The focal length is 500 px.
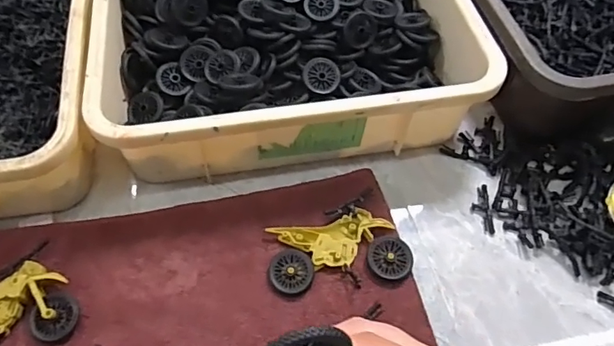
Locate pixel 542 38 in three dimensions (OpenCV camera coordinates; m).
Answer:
(0.255, -0.147, 0.544)

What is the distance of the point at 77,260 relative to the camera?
0.419m

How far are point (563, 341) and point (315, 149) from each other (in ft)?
0.839

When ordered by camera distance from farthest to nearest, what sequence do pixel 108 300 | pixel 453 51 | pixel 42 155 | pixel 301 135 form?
pixel 453 51, pixel 301 135, pixel 108 300, pixel 42 155

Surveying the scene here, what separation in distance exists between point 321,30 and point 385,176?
170 millimetres

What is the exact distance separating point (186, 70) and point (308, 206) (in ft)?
0.617

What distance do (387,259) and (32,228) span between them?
311mm

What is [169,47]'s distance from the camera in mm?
493

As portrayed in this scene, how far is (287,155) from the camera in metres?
0.466

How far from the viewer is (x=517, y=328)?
0.418 metres

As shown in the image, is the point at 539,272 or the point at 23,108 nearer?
the point at 539,272

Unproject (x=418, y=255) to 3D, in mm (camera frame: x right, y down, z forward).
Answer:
(97, 72, 446)

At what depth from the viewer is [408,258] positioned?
42.7 cm

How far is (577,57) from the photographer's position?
0.542 meters

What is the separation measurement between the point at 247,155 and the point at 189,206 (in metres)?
0.071

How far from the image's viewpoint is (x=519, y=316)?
0.422 m

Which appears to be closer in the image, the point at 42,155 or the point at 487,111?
the point at 42,155

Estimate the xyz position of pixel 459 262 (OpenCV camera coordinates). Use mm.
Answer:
(132, 77, 444)

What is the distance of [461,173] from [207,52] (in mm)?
277

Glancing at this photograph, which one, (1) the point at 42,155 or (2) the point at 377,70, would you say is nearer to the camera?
(1) the point at 42,155

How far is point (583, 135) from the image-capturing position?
48.7 cm

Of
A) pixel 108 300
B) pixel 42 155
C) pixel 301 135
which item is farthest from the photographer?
pixel 301 135

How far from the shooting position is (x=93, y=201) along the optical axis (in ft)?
1.516
